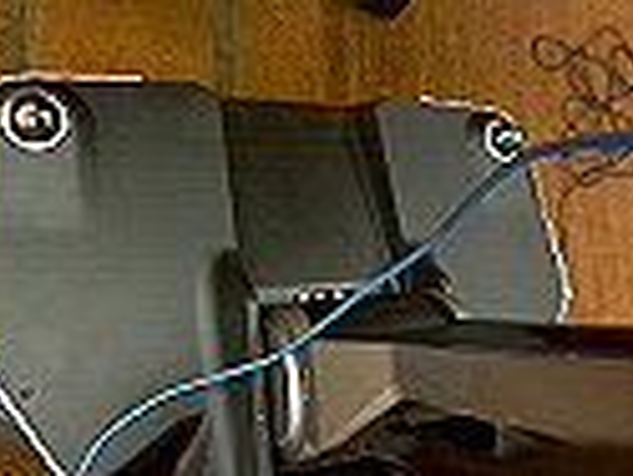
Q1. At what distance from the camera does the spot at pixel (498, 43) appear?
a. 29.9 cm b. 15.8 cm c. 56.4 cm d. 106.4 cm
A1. d

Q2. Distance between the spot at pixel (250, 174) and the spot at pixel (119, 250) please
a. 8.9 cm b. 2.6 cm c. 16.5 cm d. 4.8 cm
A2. c

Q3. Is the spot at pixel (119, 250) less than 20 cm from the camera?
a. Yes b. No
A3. b

